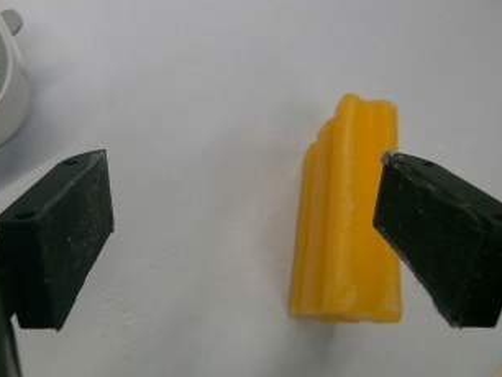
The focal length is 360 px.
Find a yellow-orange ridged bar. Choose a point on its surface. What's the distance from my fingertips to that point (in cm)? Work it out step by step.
Where the fingertips would meet: pixel (237, 165), depth ~ 10.8 cm
Yellow-orange ridged bar: pixel (345, 281), depth ~ 14.2 cm
Forward = object depth - fingertip depth = 14.2 - 10.8 = 3.4 cm
Right of the fingertips ~ 4.5 cm
Down from the fingertips ~ 4.5 cm
Straight-line distance = sqrt(forward**2 + right**2 + down**2) = sqrt(3.4**2 + 4.5**2 + 4.5**2) = 7.2 cm
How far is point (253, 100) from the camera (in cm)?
25.7
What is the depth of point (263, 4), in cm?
29.5
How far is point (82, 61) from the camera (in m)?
0.26
